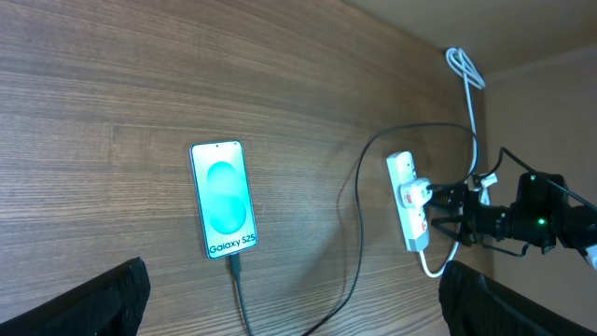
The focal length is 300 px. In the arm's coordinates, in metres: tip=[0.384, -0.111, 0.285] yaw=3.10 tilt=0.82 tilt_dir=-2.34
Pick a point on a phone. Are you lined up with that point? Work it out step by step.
Phone: at (227, 215)
Spot straight below the gripper: (142, 223)
Error right in the image: about 0.096 m
Error up in the image: about 0.008 m
Image right, in the arm's axes = (cos(yaw), sin(yaw)) = (cos(3.10), sin(3.10)) = (-0.999, 0.042)
Image up, in the arm's axes = (-sin(yaw), cos(yaw)) = (-0.042, -0.999)
Move = error right * image right + error up * image up = 0.096 * (-0.999, 0.042) + 0.008 * (-0.042, -0.999) = (-0.096, -0.004) m
Goal = tip + move = (0.384, -0.111) + (-0.096, -0.004) = (0.288, -0.115) m
Length of the move = sqrt((-0.096)^2 + (-0.004)^2) = 0.096 m
Lined up (within 0.02 m)? 0.096 >= 0.02, so no
